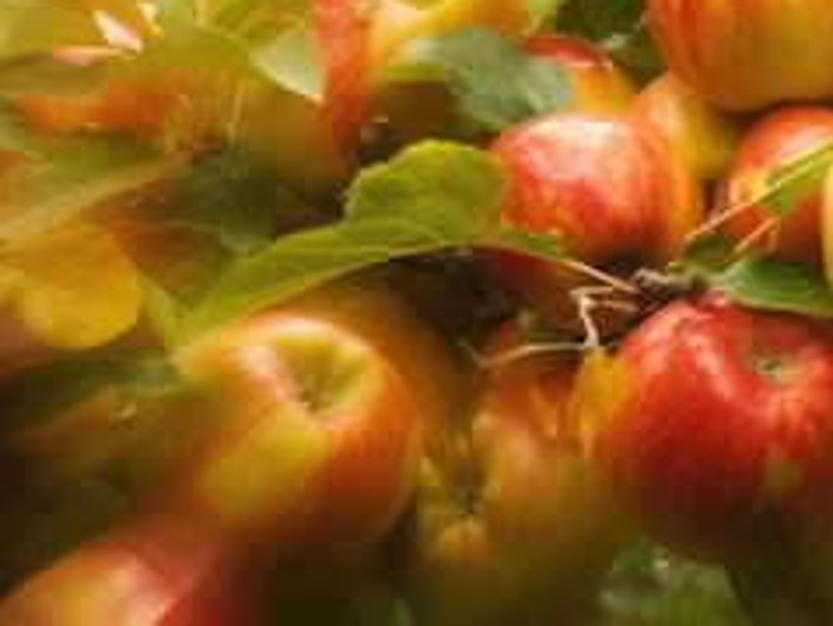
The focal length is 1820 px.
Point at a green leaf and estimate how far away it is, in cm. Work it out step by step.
Position in the image: (376, 229)
Endpoints: (183, 326), (505, 173)
Apparent span = sqrt((505 - 183)**2 + (326 - 173)**2) = 357 px
True span ~ 9.0 cm
Depth = focal length * true span / apparent span = 1820 * 9.0 / 357 = 45.9 cm
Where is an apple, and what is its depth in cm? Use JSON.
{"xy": [509, 501], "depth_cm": 48.7}
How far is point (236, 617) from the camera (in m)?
0.45
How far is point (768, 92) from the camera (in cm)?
55.0
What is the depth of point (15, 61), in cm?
48.3
